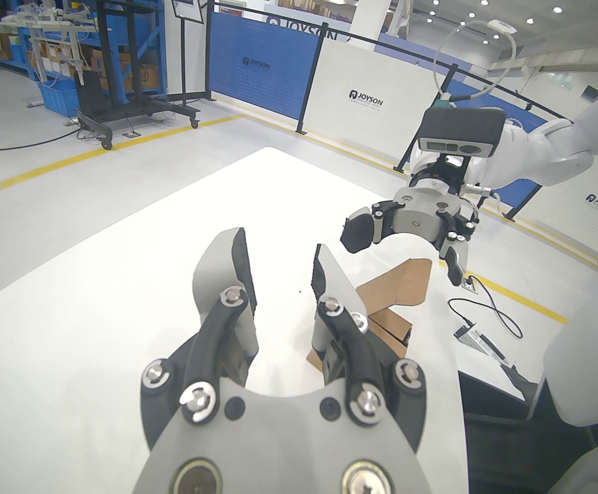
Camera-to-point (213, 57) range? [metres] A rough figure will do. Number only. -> 2.9
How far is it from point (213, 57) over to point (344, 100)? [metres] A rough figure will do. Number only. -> 1.9
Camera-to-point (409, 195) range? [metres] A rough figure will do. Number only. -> 0.3
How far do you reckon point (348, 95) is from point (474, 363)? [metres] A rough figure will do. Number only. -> 2.9
